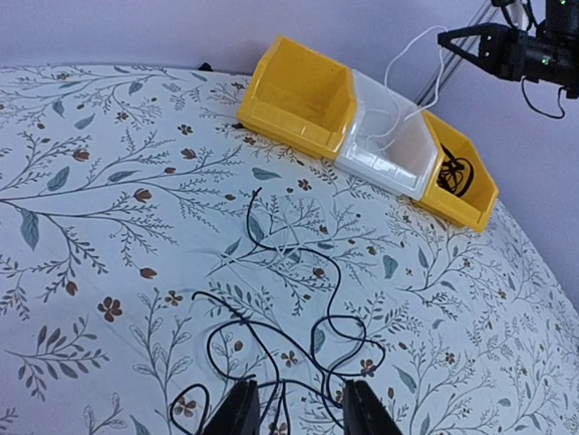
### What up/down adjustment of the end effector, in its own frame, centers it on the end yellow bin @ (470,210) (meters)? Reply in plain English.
The gripper should go 0.083m down.

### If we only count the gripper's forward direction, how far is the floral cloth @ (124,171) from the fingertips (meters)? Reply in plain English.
0.202m or so.

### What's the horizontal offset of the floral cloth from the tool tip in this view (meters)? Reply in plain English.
Roughly 0.156m to the left for the floral cloth.

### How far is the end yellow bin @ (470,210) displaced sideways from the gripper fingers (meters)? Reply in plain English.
Just about 0.228m to the right.

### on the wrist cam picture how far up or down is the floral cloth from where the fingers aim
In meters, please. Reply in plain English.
Roughly 0.010m up.

